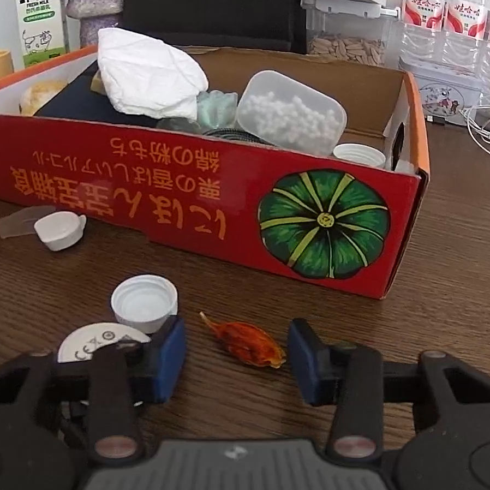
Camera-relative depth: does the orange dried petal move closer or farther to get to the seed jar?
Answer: Farther.
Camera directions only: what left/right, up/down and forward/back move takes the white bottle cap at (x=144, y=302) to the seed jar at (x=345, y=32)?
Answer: 176 mm right, 280 mm up and 271 mm forward.
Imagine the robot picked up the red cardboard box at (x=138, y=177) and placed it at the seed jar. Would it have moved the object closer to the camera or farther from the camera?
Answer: Farther.
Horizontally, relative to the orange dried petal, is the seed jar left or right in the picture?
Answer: Right.
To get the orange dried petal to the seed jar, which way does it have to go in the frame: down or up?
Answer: Up.
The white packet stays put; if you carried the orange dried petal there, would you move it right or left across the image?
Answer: Left.
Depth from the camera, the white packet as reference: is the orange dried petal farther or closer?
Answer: Closer.
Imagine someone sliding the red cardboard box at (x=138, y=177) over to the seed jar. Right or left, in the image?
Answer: Right.
